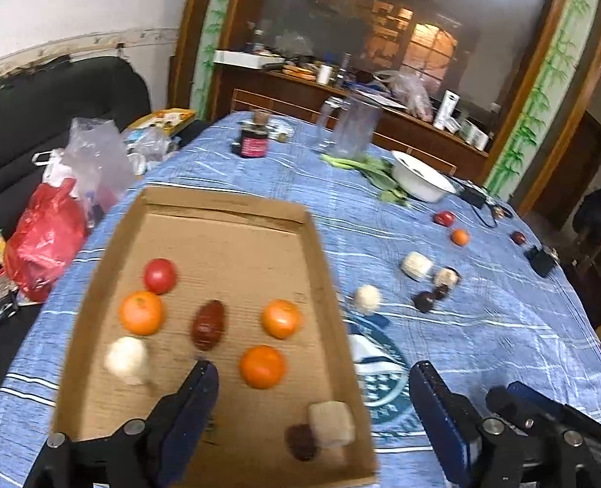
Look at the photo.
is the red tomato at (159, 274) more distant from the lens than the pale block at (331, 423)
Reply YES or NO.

YES

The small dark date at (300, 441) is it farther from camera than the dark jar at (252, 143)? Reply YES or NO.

NO

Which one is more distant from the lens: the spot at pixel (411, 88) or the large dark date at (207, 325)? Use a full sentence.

Of the two, the spot at pixel (411, 88) and the large dark date at (207, 325), the farther is the spot at pixel (411, 88).

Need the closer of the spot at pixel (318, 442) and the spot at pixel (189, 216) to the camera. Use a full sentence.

Of the two, the spot at pixel (318, 442) and the spot at pixel (189, 216), the one nearest the camera is the spot at pixel (318, 442).

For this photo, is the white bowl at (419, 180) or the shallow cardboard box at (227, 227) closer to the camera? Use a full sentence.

Between the shallow cardboard box at (227, 227) and the white bowl at (419, 180), the nearer to the camera turns out to be the shallow cardboard box.

